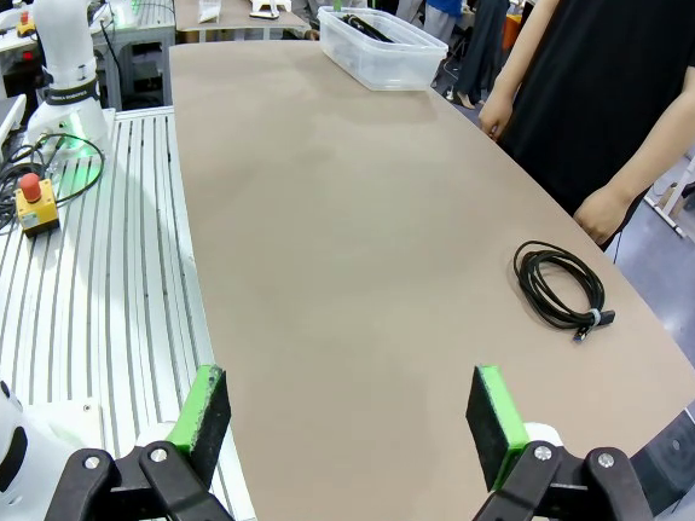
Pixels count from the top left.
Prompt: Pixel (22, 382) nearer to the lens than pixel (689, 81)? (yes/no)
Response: Yes

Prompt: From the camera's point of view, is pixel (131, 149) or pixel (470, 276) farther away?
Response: My answer is pixel (131, 149).

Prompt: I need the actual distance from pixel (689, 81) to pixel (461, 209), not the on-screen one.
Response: That's roughly 53.1 cm.

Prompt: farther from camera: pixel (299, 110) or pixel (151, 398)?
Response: That would be pixel (299, 110).

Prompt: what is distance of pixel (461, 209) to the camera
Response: 63.3 cm or so.

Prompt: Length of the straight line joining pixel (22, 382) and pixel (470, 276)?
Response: The distance is about 61.3 cm.

